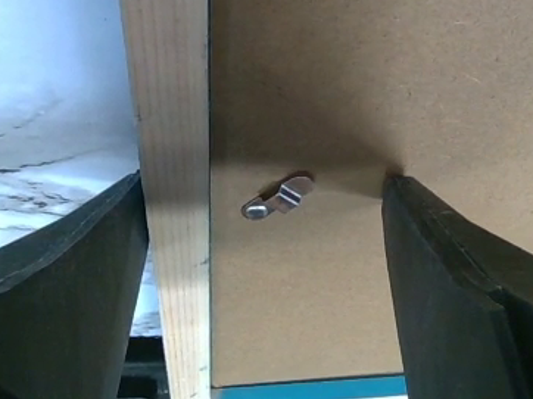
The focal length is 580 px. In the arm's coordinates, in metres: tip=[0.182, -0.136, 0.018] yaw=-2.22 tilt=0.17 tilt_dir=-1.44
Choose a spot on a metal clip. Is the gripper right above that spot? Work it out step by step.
Metal clip: at (295, 187)
Where the gripper would land: (272, 190)
Offset right in the image ≈ 0.006 m
Offset up in the image ≈ 0.001 m
Image right, in the arm's axes = (cos(yaw), sin(yaw)) = (cos(-2.22), sin(-2.22)) = (-0.605, -0.797)
Image up, in the arm's axes = (-sin(yaw), cos(yaw)) = (0.797, -0.605)
Move = offset right × image right + offset up × image up = 0.006 × (-0.605, -0.797) + 0.001 × (0.797, -0.605) = (-0.003, -0.005) m
Target = tip + move = (0.182, -0.136) + (-0.003, -0.005) = (0.179, -0.141) m
Distance to move = √((-0.003)² + (-0.005)²) = 0.006 m
Lined up (within 0.02 m)? 0.006 < 0.02, so yes
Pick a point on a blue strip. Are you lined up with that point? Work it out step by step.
Blue strip: at (349, 389)
Where the gripper would land: (272, 190)
Offset right in the image ≈ 0.026 m
Offset up in the image ≈ -0.118 m
Image right, in the arm's axes = (cos(yaw), sin(yaw)) = (cos(-2.22), sin(-2.22)) = (-0.605, -0.797)
Image up, in the arm's axes = (-sin(yaw), cos(yaw)) = (0.797, -0.605)
Move = offset right × image right + offset up × image up = 0.026 × (-0.605, -0.797) + (-0.118) × (0.797, -0.605) = (-0.110, 0.051) m
Target = tip + move = (0.182, -0.136) + (-0.110, 0.051) = (0.072, -0.085) m
Distance to move = √((-0.110)² + 0.051²) = 0.121 m
Lined up (within 0.02 m)? 0.121 ≥ 0.02, so no
